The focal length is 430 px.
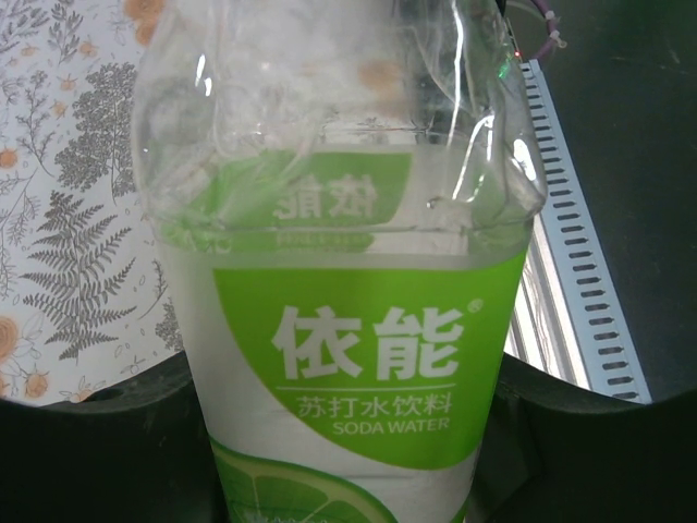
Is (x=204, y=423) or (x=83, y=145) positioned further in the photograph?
(x=83, y=145)

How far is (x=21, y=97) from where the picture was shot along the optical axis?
424 millimetres

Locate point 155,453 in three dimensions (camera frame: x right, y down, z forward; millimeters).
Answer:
(-29, 29, 64)

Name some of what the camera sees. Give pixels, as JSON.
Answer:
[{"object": "green soda-water label", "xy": [359, 359]}]

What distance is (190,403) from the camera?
7.8 centimetres

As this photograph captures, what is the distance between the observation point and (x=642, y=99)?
0.385m

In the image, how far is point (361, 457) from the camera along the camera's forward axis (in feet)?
0.222

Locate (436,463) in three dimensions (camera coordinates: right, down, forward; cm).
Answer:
(1.5, 3.4, 7.1)

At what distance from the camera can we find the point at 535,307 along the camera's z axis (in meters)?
0.332

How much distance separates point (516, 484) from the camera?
0.067m

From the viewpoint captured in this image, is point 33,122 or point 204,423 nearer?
point 204,423

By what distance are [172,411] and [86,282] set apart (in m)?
0.344

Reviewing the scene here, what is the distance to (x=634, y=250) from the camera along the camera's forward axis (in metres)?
0.342

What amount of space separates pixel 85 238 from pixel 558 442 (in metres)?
0.410

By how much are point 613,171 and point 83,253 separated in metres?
0.464

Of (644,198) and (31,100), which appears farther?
(31,100)

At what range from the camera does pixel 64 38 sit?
1.462ft

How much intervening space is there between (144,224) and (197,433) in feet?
1.095
